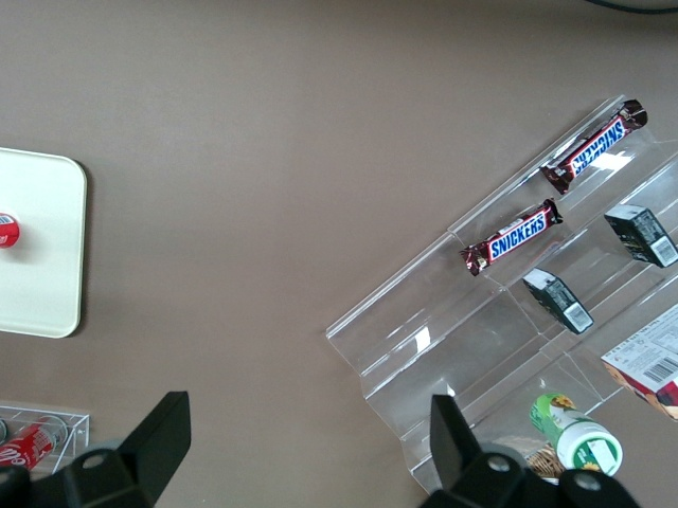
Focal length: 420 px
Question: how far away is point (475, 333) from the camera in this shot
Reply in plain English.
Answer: Looking through the camera, point (475, 333) is about 24.1 inches away.

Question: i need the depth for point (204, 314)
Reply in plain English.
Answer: The camera sees point (204, 314) at a depth of 24.2 inches.

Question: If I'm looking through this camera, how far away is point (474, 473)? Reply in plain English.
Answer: From the lens, point (474, 473) is about 3.7 inches away.

